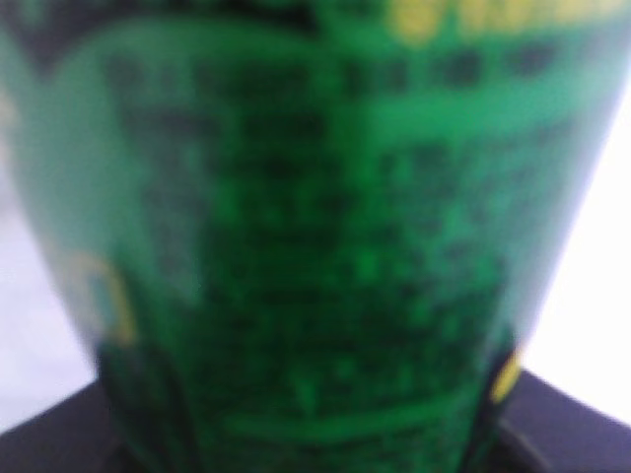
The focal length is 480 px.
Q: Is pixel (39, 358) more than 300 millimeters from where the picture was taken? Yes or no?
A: no
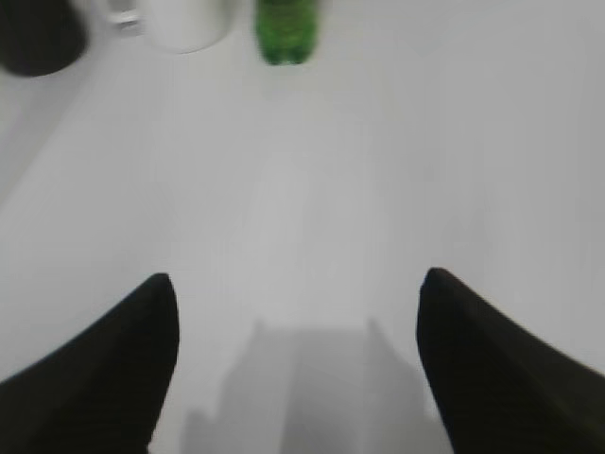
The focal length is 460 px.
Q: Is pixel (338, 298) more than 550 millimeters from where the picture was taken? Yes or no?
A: no
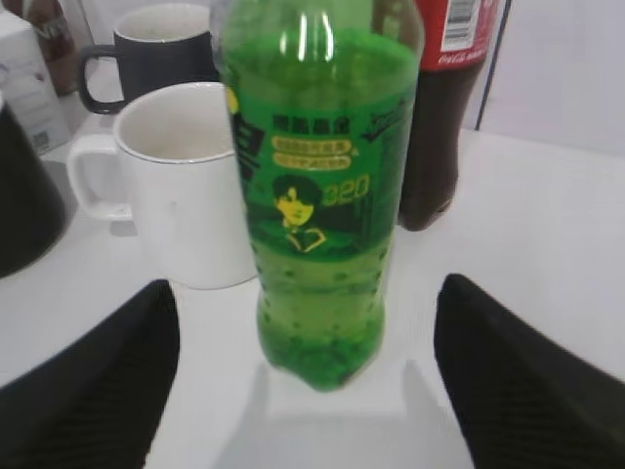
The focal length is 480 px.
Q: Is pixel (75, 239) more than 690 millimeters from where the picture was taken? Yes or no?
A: no
